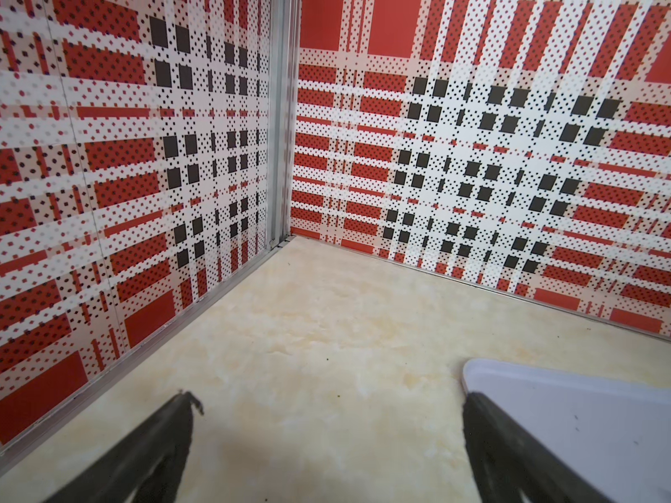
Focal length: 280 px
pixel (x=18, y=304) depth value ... 8.7 inches.
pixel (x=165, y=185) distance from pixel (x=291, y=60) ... 11.4 inches.
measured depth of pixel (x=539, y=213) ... 18.3 inches.
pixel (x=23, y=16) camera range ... 7.2 inches.
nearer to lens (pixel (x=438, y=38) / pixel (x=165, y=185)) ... Pixel (x=165, y=185).
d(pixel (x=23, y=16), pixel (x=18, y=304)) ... 7.7 inches.
